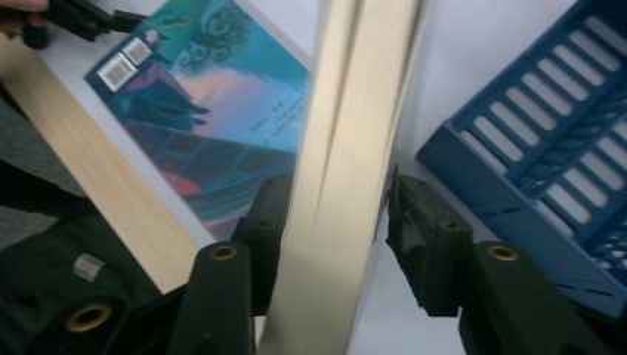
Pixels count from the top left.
Pixel (x=249, y=77) lies at roughly twelve inches from the camera.
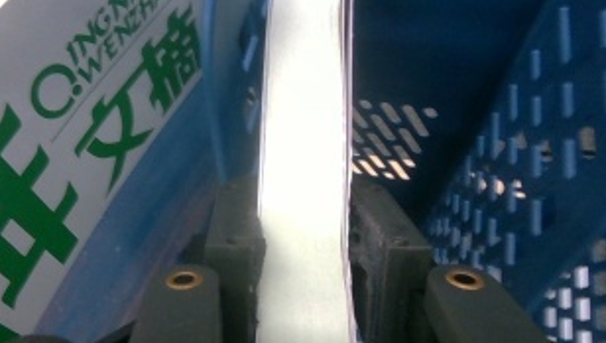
Pixel (x=435, y=91) lies at roughly eight inches from the camera.
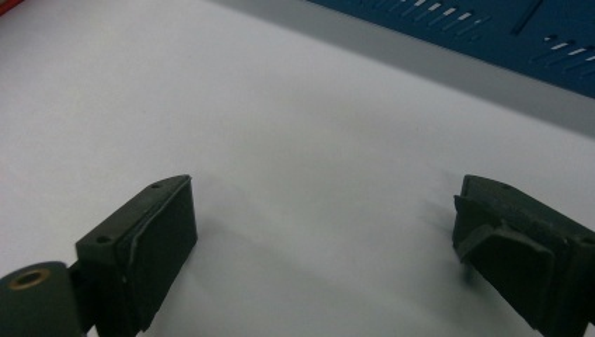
The file rack @ (x=491, y=32) lies at roughly five inches from the camera.
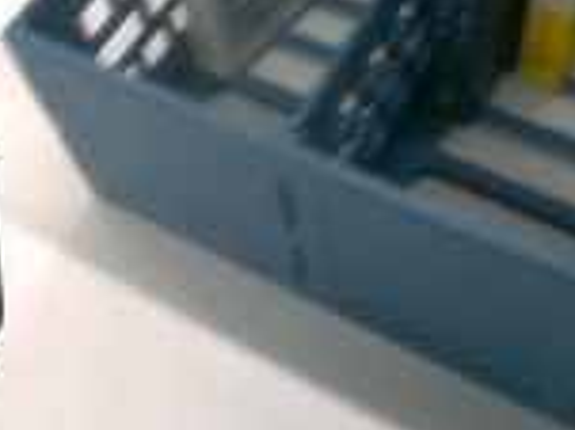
The rack @ (x=416, y=264) lies at roughly eight inches from the camera.
